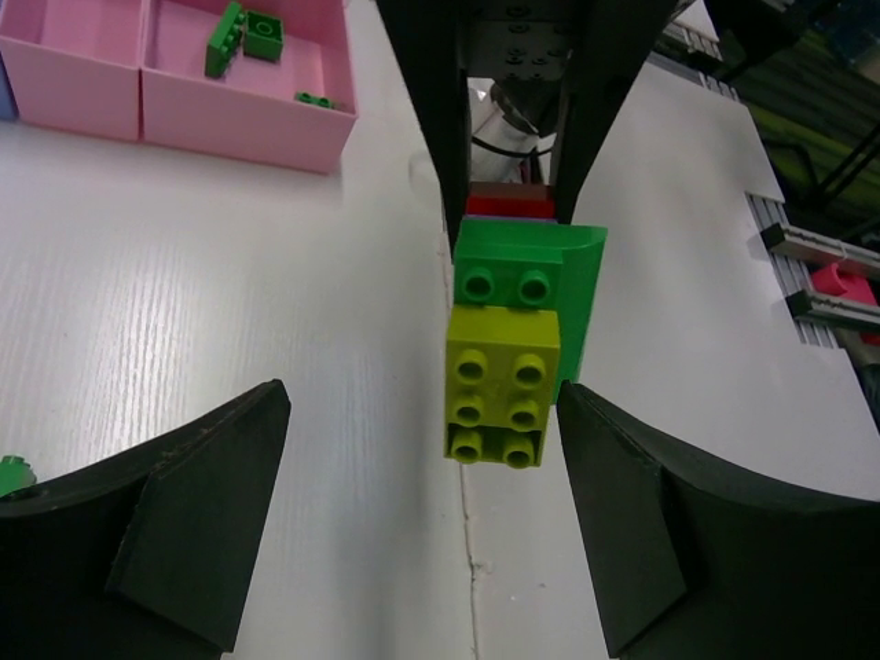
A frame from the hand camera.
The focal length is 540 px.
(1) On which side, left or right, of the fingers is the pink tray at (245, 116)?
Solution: Left, I think.
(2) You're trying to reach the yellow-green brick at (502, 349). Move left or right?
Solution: Right for the yellow-green brick at (502, 349).
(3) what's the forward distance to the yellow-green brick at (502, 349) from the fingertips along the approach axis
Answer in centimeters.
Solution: 0.9 centimeters.
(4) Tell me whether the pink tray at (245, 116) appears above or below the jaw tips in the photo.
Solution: In the photo, the pink tray at (245, 116) is above the jaw tips.
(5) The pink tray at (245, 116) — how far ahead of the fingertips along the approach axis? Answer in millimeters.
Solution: Estimated 293 millimeters.
